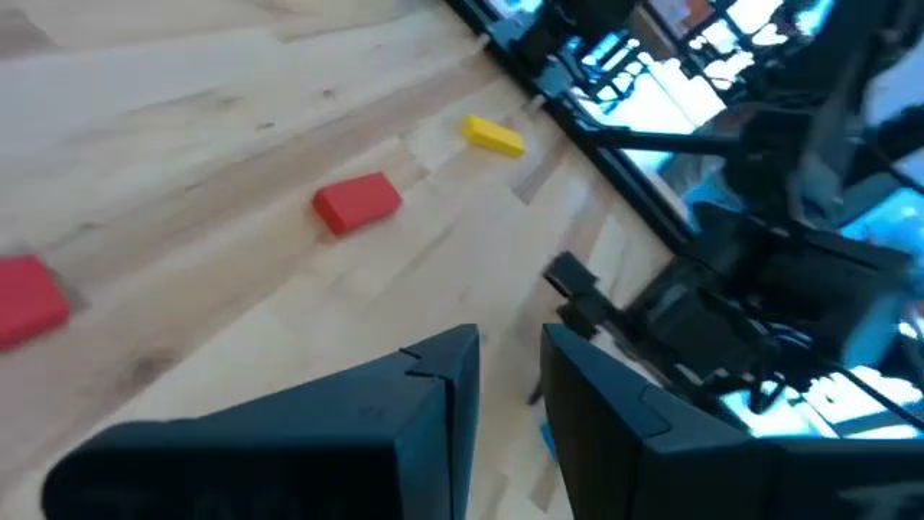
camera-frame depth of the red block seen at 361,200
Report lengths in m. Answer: Around 0.326 meters.
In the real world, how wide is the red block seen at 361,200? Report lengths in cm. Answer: Approximately 3.4 centimeters.
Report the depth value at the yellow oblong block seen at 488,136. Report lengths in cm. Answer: 48.3 centimeters.
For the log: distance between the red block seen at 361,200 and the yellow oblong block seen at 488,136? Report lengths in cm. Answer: approx 20.4 centimeters
